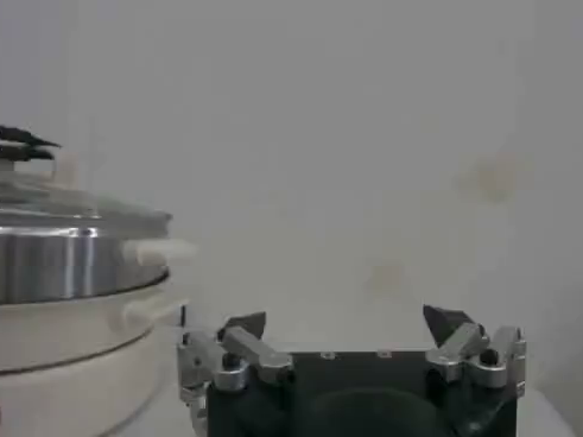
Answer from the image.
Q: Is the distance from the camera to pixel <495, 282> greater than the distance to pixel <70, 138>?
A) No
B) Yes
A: A) No
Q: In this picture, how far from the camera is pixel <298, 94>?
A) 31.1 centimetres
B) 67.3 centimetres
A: B) 67.3 centimetres
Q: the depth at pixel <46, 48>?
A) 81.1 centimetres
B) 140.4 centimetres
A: A) 81.1 centimetres
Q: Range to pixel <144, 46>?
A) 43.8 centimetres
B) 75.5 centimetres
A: B) 75.5 centimetres
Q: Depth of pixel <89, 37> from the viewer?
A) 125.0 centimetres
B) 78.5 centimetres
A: B) 78.5 centimetres
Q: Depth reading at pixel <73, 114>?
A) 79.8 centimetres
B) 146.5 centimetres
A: A) 79.8 centimetres
